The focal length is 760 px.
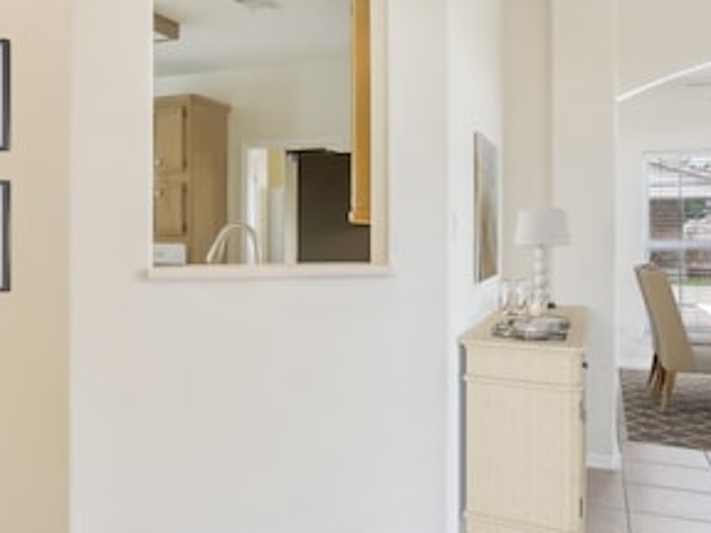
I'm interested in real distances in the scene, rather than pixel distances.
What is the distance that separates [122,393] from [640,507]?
8.84 feet

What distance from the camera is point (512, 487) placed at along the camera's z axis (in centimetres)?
315

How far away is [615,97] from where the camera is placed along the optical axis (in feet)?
15.3

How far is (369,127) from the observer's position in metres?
3.10

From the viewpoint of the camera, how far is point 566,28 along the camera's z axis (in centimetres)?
466

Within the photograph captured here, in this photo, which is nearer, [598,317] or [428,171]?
[428,171]

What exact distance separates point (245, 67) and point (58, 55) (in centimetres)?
374

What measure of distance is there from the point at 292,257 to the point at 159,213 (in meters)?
1.06

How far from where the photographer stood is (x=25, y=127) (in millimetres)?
2399

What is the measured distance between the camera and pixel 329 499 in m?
2.85

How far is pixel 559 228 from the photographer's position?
3.67 meters

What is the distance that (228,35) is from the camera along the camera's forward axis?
5.02 meters

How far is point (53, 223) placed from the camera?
238 cm

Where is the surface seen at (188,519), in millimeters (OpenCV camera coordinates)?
(-586, 879, 2602)

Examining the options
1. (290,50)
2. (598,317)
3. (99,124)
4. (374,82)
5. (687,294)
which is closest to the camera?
(99,124)

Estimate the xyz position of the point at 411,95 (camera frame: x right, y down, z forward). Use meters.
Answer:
(0.19, -0.66, 2.97)

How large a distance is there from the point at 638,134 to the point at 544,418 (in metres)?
5.66

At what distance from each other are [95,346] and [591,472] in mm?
3105

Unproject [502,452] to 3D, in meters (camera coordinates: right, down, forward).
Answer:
(0.54, 0.72, 3.15)

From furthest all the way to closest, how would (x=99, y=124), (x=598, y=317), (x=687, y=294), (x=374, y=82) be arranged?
(x=687, y=294)
(x=598, y=317)
(x=374, y=82)
(x=99, y=124)

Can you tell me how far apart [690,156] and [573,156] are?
158 inches

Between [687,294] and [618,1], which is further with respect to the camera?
[687,294]

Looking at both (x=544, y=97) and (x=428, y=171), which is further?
(x=544, y=97)
